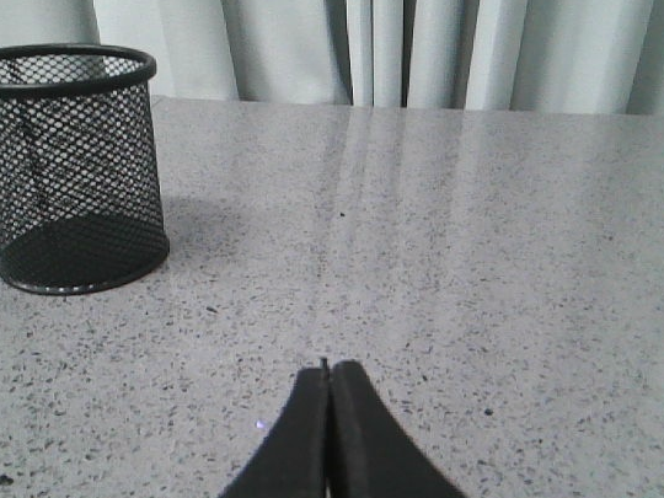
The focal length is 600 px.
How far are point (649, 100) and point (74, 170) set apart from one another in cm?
57.1

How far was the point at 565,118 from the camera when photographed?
562 millimetres

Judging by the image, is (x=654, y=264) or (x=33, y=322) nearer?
(x=33, y=322)

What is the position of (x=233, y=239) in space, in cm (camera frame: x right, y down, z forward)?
(-5.5, -0.5, 33.4)

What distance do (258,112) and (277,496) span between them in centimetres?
50.8

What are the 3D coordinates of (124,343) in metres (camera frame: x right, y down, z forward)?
(-0.085, 0.039, 0.248)

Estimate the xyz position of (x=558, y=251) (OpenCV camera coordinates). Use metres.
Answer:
(0.124, 0.001, 0.331)

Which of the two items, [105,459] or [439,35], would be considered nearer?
[105,459]

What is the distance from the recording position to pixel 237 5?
59.2cm

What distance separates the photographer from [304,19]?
0.592m

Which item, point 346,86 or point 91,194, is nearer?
point 91,194

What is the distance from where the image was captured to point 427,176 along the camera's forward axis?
1.399 ft

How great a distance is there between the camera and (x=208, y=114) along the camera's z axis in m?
0.538

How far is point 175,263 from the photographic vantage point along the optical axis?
306 mm

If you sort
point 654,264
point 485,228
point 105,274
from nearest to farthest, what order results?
point 105,274, point 654,264, point 485,228

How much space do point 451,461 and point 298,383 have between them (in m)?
0.114

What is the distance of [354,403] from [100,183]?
206mm

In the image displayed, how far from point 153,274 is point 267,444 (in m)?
0.226

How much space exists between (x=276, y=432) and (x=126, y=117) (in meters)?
0.208

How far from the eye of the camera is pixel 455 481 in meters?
0.192

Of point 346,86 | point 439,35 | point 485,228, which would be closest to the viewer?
point 485,228

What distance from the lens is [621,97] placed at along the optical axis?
59.5 cm

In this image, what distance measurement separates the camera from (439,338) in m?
0.257
